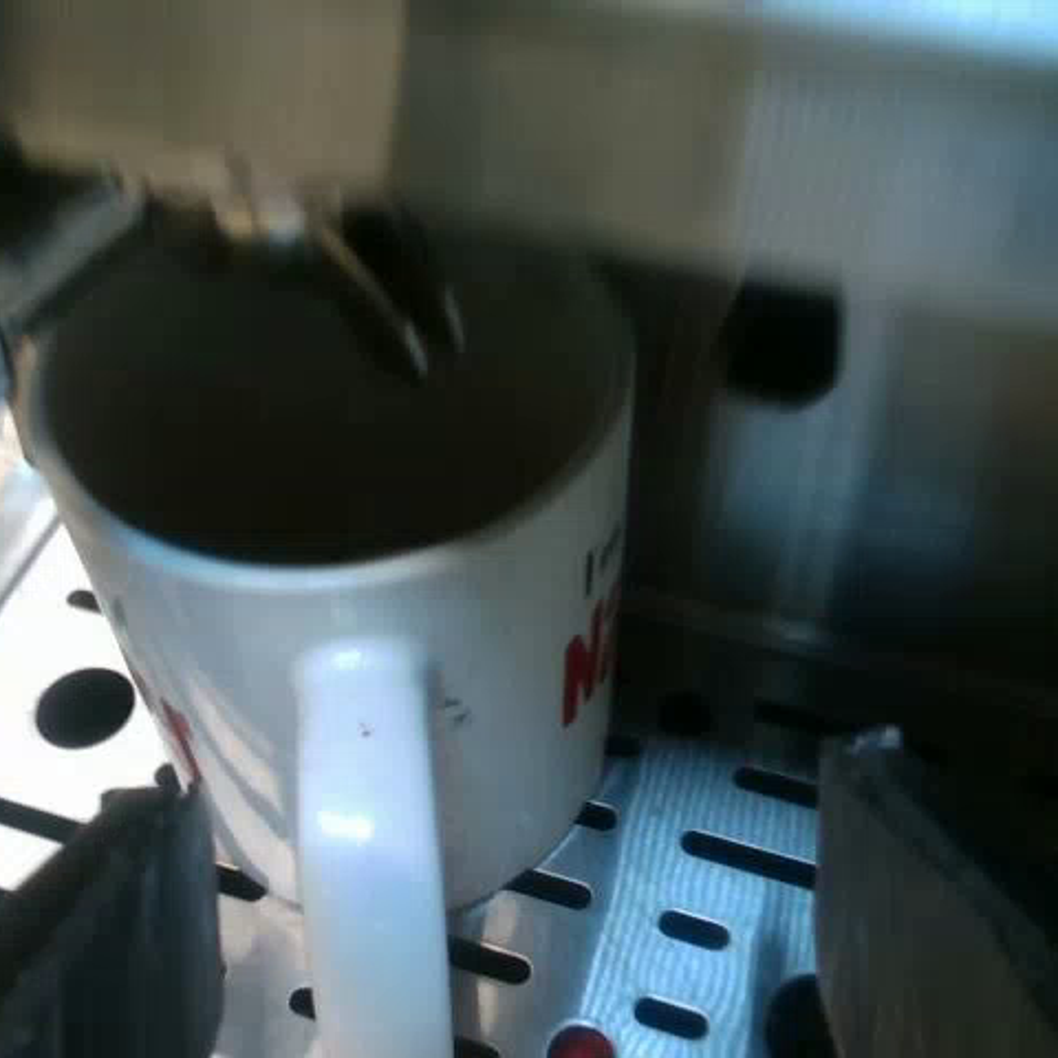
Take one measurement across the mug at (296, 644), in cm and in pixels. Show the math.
True size ≈ 7.4 cm
Endpoints: (120, 643), (614, 647)
Apparent size = √((614 - 120)² + (647 - 643)²) = 494 px
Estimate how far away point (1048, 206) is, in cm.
6.5
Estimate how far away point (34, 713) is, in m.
0.261
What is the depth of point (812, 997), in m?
0.223
